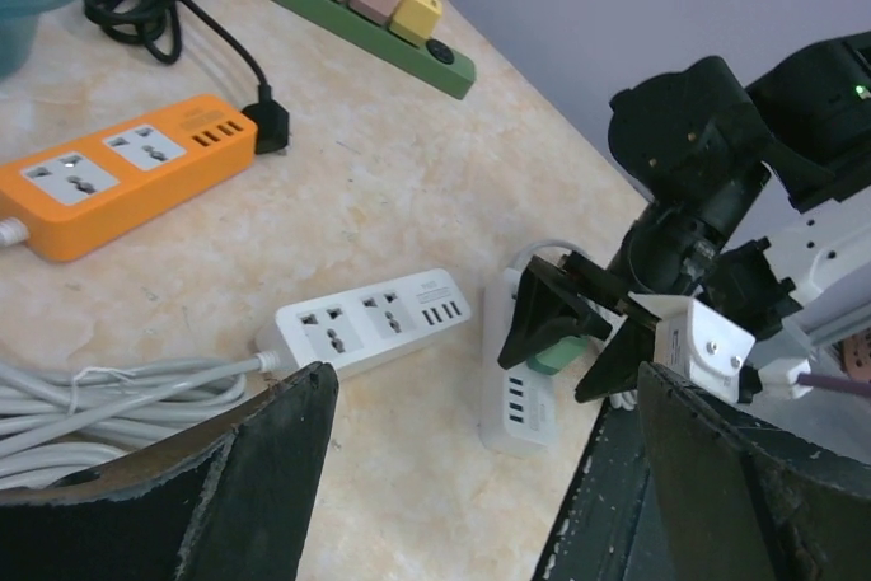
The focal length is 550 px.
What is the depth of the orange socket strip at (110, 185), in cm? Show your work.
True size ≈ 15.1 cm
Opposite edges: (18, 219), (254, 135)
Size in the image = sqrt((254 - 18)^2 + (219 - 135)^2) = 251 px
Distance = focal length * true size / size in the image = 550 * 15.1 / 251 = 33.1 cm
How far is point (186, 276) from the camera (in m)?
0.35
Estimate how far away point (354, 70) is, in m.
0.56
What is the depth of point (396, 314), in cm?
38.4
